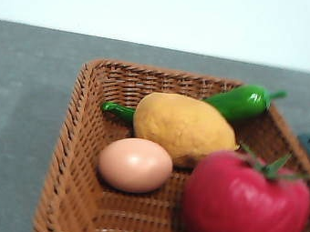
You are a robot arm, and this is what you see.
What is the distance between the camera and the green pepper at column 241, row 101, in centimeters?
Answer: Around 40.8 cm.
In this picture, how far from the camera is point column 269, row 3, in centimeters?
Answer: 72.9 cm or so.
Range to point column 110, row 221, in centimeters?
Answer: 29.5 cm, roughly.
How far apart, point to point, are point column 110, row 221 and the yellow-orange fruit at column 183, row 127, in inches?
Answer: About 4.0 in apart.
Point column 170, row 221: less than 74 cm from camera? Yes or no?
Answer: Yes
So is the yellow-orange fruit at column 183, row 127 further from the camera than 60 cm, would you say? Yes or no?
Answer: No
